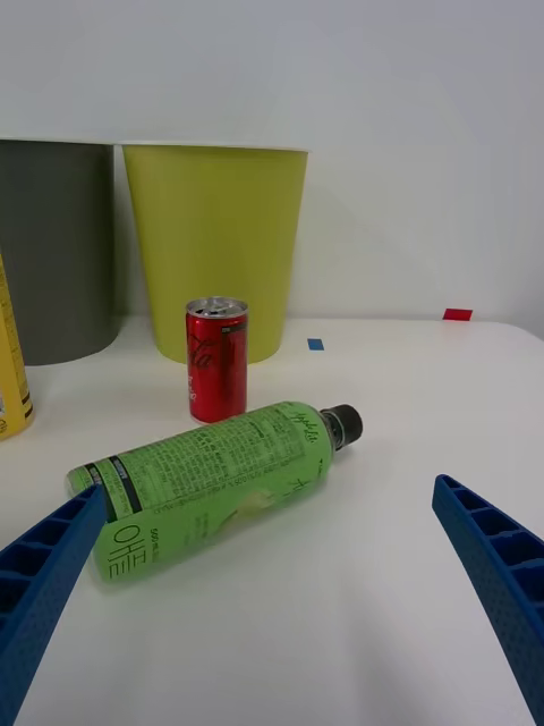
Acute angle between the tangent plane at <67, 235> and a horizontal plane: 86°
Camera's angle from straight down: 65°
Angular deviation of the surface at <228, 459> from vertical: 54°
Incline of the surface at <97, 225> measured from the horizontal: 85°
